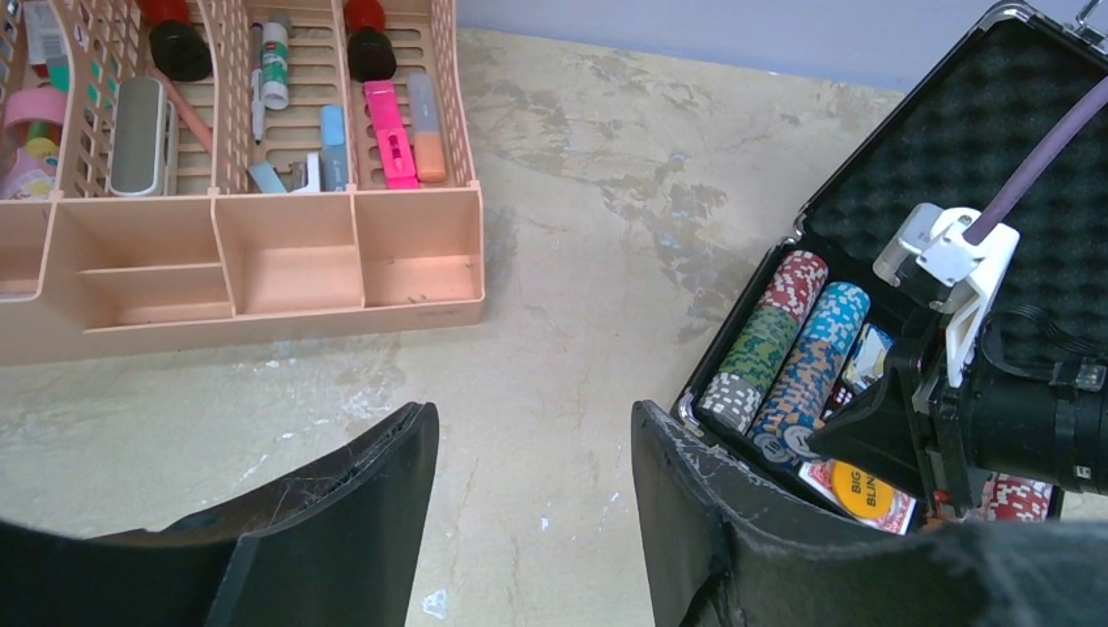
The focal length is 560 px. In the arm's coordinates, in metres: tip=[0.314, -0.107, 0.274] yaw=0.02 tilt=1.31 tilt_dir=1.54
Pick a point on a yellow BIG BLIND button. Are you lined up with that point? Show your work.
Yellow BIG BLIND button: pixel (864, 493)
Going straight down, the gripper lands at: (468, 528)
Gap right in the picture ≈ 0.281 m
Gap up in the picture ≈ 0.026 m
Picture right, in the arm's axes = (cos(yaw), sin(yaw)) = (cos(0.02), sin(0.02)) = (1.000, 0.020)
Picture up, in the arm's axes = (-sin(yaw), cos(yaw)) = (-0.020, 1.000)
Move = gap right · picture right + gap up · picture up = 0.281 · (1.000, 0.020) + 0.026 · (-0.020, 1.000) = (0.280, 0.032) m
New position = tip + move = (0.314, -0.107) + (0.280, 0.032) = (0.594, -0.075) m
Length of the move = √(0.280² + 0.032²) = 0.282 m
Lined up (within 0.02 m)? 0.282 ≥ 0.02, so no
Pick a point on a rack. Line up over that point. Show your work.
Rack: pixel (225, 264)
Going straight down, the gripper lands at: (468, 528)
Gap right in the picture ≈ -0.166 m
Gap up in the picture ≈ 0.141 m
Picture right, in the arm's axes = (cos(yaw), sin(yaw)) = (cos(0.02), sin(0.02)) = (1.000, 0.020)
Picture up, in the arm's axes = (-sin(yaw), cos(yaw)) = (-0.020, 1.000)
Move = gap right · picture right + gap up · picture up = -0.166 · (1.000, 0.020) + 0.141 · (-0.020, 1.000) = (-0.169, 0.138) m
New position = tip + move = (0.314, -0.107) + (-0.169, 0.138) = (0.145, 0.031) m
Length of the move = √((-0.169)² + 0.138²) = 0.218 m
Lined up to begin with (within 0.02 m)? 0.218 ≥ 0.02, so no
